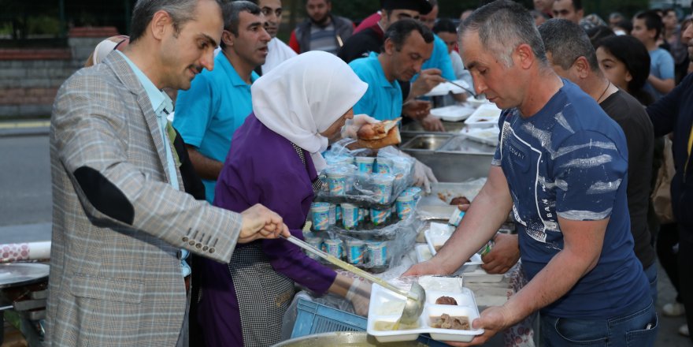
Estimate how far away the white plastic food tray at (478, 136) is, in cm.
516.8
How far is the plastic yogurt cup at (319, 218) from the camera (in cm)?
293.8
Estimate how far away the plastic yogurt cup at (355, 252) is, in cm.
292.4
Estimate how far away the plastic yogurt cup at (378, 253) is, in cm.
290.6
